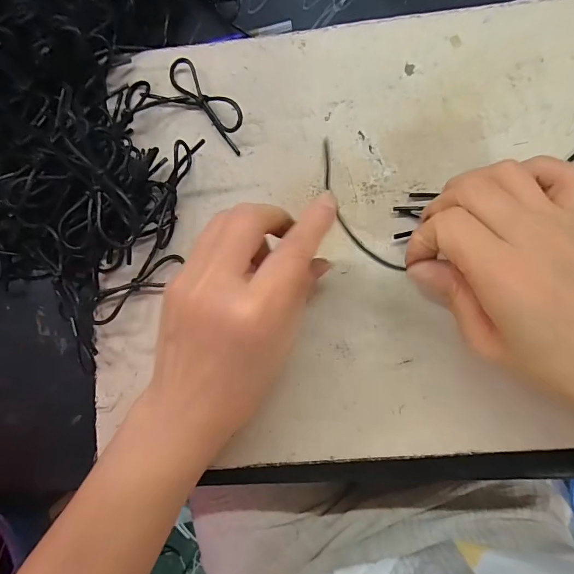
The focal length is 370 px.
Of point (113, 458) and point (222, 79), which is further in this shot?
point (222, 79)

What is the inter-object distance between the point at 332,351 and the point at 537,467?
0.568ft

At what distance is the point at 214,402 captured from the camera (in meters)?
0.175

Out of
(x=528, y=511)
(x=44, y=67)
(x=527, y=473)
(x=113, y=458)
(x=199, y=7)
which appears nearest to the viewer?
(x=113, y=458)

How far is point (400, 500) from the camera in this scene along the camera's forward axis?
340 mm

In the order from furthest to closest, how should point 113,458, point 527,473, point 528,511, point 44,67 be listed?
point 528,511, point 527,473, point 44,67, point 113,458

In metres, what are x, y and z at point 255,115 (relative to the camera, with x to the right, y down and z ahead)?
(-0.023, -0.121, 0.261)

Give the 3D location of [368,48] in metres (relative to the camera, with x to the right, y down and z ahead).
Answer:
(0.057, -0.167, 0.261)

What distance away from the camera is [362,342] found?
0.241 metres

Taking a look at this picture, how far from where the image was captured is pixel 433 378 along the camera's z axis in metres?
0.234

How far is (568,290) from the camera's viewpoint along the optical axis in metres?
0.160

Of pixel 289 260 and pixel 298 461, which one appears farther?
pixel 298 461

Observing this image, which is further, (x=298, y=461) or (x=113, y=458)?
(x=298, y=461)

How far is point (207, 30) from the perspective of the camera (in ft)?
0.985

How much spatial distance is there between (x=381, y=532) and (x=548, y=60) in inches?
14.91

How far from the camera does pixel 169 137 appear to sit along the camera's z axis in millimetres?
264

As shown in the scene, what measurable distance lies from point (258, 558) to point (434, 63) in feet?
1.396

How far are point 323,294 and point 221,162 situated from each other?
0.383 ft

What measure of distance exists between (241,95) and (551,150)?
0.213m

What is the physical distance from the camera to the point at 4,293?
0.283m

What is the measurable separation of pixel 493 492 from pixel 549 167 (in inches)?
12.32

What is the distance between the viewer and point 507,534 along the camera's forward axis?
0.311 m

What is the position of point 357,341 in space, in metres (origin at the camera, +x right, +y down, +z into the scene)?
(0.046, 0.035, 0.241)
